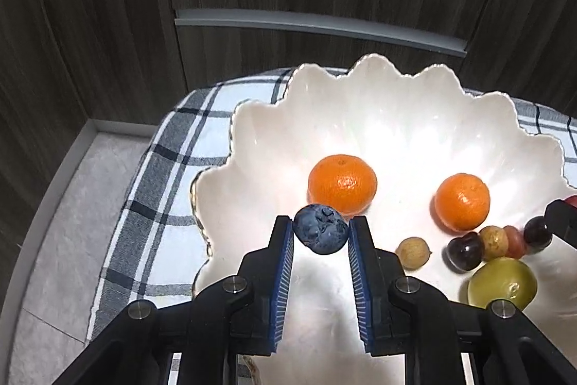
Prompt: If the arm carries something sideways from the brown nut located at (412, 253) to the green fruit located at (502, 283), which direction does it move across the picture, left or right?
(A) left (B) right
Response: B

Prompt: If I tell a helper to swap the blueberry with the green fruit located at (502, 283), in which direction would they carry the green fruit located at (502, 283) across the image, left or right?
(A) left (B) right
Response: A

Prompt: If this photo were mirrored left-to-right, would the brown nut located at (412, 253) then appear to the right of the blueberry?
(A) no (B) yes
Response: A

Prompt: In photo terms, if a rope tied to the white scalloped bowl located at (376, 114) is pulled leftwards, does the white scalloped bowl located at (376, 114) move toward the centre or away from the centre?
(A) toward the centre (B) away from the centre
Response: A

Prompt: Would the blueberry need a longer hook than the brown nut located at (412, 253) to pull it in to the camera?
(A) no (B) yes
Response: A

